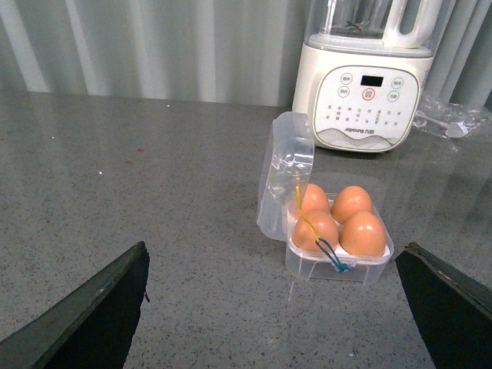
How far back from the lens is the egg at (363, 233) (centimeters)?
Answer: 27.4 cm
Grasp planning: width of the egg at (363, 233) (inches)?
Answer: 1.5 in
